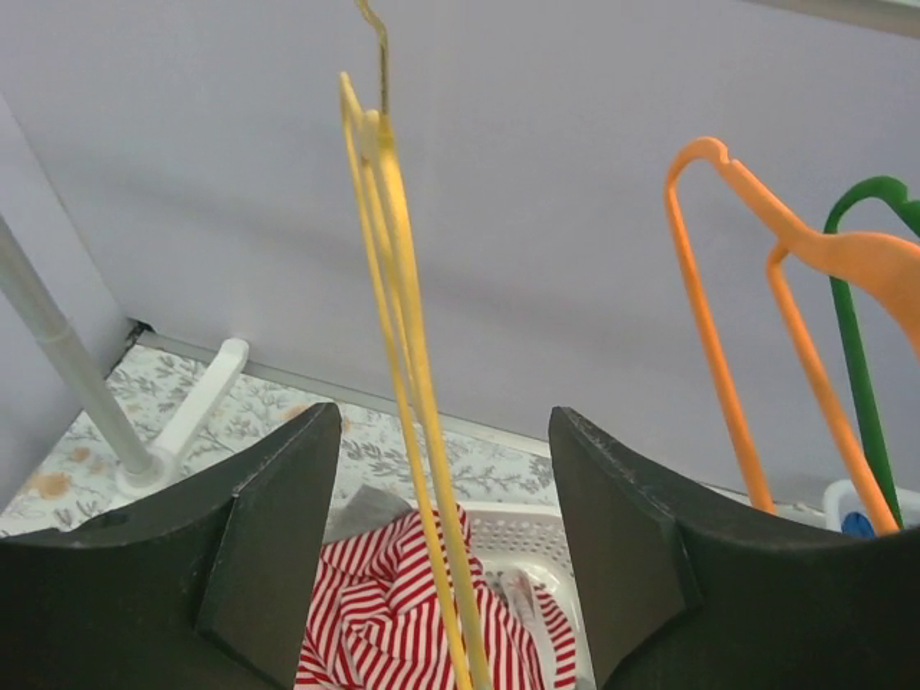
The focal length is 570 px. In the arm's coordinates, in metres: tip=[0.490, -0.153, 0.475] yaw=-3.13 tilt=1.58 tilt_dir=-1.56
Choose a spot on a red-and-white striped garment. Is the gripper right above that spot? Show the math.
Red-and-white striped garment: at (375, 636)
Where the gripper would land: (380, 673)
Gap right in the image ≈ -0.005 m
Gap up in the image ≈ 0.024 m
Image right, in the arm's axes = (cos(yaw), sin(yaw)) = (cos(-3.13), sin(-3.13)) = (-1.000, -0.012)
Image up, in the arm's axes = (-sin(yaw), cos(yaw)) = (0.012, -1.000)
Move = gap right * image right + gap up * image up = -0.005 * (-1.000, -0.012) + 0.024 * (0.012, -1.000) = (0.005, -0.024) m
New position = tip + move = (0.490, -0.153) + (0.005, -0.024) = (0.495, -0.177) m
Length of the move = sqrt(0.005^2 + (-0.024)^2) = 0.025 m
Lined up (within 0.02 m)? 0.025 >= 0.02, so no
